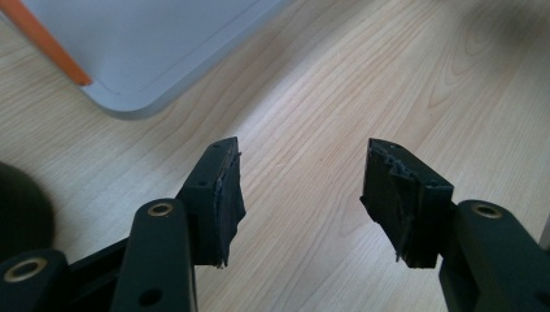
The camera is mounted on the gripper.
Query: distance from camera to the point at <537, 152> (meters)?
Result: 0.240 meters
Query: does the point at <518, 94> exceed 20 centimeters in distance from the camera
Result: yes
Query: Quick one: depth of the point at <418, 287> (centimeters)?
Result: 17.9 centimeters
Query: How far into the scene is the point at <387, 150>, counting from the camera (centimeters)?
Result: 9.3 centimeters
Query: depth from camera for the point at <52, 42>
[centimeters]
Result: 13.1 centimeters
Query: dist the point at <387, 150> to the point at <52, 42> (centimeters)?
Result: 15.5 centimeters
